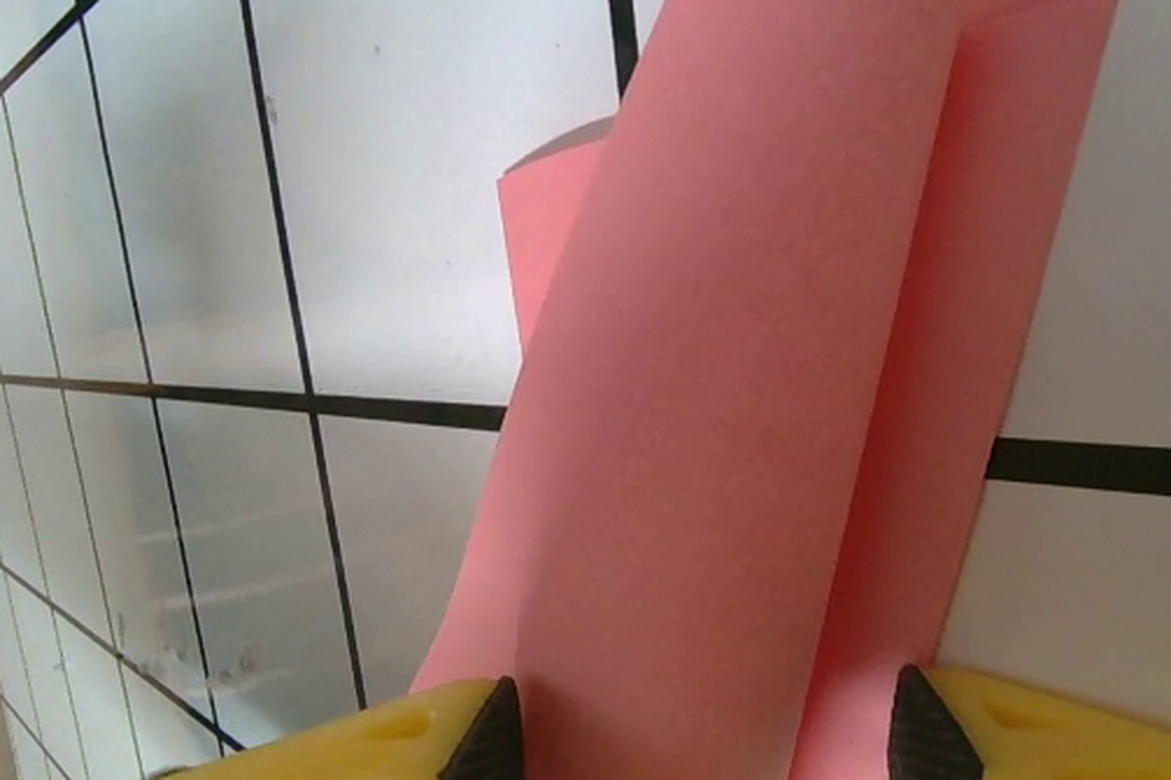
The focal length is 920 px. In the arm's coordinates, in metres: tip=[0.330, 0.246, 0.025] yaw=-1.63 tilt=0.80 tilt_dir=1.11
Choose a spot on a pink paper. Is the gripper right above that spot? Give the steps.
Pink paper: pixel (659, 529)
Where the gripper would land: (708, 722)
Offset right in the picture ~ -0.002 m
Offset up in the picture ~ 0.021 m
Picture right, in the arm's axes = (cos(yaw), sin(yaw)) = (cos(-1.63), sin(-1.63)) = (-0.059, -0.998)
Picture up, in the arm's axes = (-sin(yaw), cos(yaw)) = (0.998, -0.059)
Move = offset right * picture right + offset up * picture up = -0.002 * (-0.059, -0.998) + 0.021 * (0.998, -0.059) = (0.021, 0.001) m
Goal = tip + move = (0.330, 0.246) + (0.021, 0.001) = (0.351, 0.247) m
Length of the move = sqrt(0.021**2 + 0.001**2) = 0.021 m
Lined up (within 0.02 m)? 0.021 >= 0.02, so no
